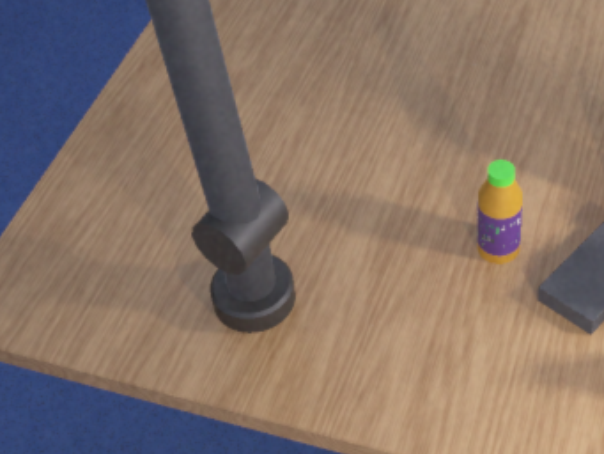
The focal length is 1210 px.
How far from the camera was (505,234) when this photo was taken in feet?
4.524

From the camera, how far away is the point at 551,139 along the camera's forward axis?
154.2cm

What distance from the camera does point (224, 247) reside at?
1.285 meters

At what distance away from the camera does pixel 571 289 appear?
4.437 ft

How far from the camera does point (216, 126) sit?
1.180 meters

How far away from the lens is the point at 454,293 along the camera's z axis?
54.97 inches

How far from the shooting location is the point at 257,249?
1.291 m

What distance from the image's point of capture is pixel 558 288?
135.6cm
